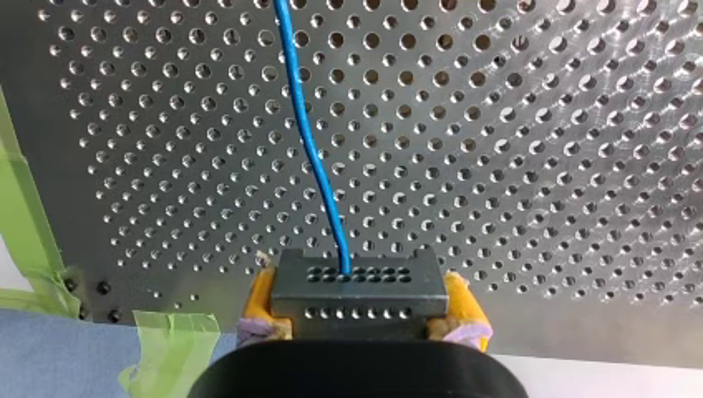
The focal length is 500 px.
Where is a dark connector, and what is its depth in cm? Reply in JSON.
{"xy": [355, 287], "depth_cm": 11.6}
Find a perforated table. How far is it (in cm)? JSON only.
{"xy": [538, 166], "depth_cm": 30.3}
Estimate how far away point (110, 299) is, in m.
0.40
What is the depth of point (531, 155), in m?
0.30
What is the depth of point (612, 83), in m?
0.27
